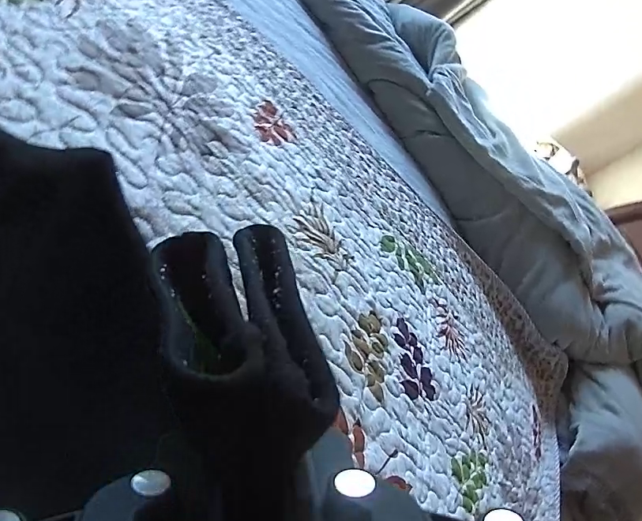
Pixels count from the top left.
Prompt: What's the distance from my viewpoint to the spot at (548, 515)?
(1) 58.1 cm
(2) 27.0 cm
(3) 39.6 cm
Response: 1

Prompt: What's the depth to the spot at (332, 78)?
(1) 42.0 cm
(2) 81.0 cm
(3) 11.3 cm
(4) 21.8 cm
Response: 2

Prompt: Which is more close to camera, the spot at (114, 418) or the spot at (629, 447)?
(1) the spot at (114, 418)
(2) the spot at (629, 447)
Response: 1

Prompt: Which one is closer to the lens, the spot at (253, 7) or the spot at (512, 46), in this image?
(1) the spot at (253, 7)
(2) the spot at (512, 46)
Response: 1

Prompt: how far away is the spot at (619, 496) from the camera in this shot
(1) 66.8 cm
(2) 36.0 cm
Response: 1

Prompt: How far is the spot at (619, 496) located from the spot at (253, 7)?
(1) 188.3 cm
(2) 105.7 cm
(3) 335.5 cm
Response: 2

